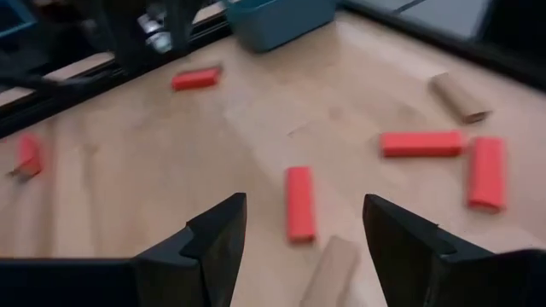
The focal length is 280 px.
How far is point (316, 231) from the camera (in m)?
0.251
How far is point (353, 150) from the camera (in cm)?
30.3
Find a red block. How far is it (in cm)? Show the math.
Location: (403, 144)
Edges: (422, 132), (423, 156)
Span in pixels = √((423 - 422)² + (156 - 132)²) = 24 px
Actual span ≈ 2.4 cm
Depth = focal length · actual span / span in pixels = 280 · 2.4 / 24 = 28.0 cm
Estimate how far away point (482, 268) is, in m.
0.048
